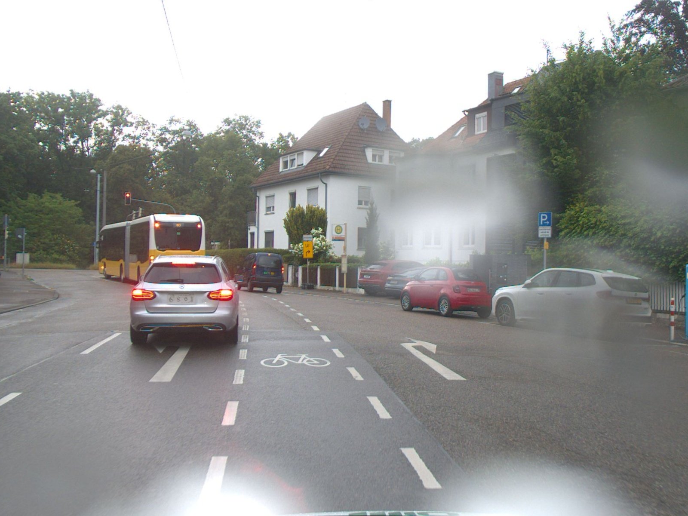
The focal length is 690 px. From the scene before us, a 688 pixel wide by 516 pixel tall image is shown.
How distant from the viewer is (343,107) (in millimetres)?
57118

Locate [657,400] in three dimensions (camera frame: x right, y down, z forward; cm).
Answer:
(335, 145, 731)

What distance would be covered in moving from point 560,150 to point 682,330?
26.7 ft

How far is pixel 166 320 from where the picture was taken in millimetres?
10707

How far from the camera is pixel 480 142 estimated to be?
3799 cm

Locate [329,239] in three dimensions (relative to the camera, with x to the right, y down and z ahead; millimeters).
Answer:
(-878, -1030, 41303)

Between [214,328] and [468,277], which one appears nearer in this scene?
[214,328]

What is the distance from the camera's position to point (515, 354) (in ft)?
35.2

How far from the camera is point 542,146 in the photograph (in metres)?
25.1

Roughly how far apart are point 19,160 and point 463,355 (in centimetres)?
7660

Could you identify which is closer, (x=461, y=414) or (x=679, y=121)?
(x=461, y=414)

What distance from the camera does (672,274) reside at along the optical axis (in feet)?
62.7

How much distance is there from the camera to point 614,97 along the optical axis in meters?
23.5

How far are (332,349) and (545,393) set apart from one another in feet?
12.8

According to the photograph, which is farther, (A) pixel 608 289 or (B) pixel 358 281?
(B) pixel 358 281

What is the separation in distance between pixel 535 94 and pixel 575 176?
3.43 metres

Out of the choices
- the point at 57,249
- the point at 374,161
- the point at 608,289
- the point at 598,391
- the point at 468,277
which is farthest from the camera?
the point at 57,249

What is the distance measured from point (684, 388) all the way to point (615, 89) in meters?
17.0

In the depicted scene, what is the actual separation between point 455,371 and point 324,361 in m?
1.80

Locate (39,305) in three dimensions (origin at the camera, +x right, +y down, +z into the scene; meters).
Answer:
(-9.32, 1.38, 21.61)

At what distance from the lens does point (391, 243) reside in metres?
43.3

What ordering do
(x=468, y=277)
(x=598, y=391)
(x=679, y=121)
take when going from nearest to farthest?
(x=598, y=391) → (x=468, y=277) → (x=679, y=121)

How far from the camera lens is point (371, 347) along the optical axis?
10917 millimetres
